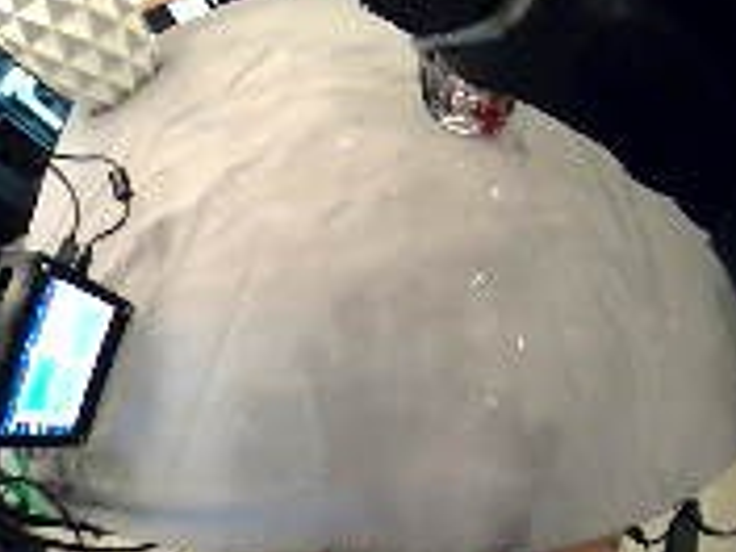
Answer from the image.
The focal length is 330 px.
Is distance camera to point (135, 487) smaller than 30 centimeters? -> Yes.
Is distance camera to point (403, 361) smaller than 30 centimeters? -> Yes.
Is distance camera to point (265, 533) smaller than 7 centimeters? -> No.
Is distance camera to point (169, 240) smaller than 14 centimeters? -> No.
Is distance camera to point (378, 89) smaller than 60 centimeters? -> Yes.
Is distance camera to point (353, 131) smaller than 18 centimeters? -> No.
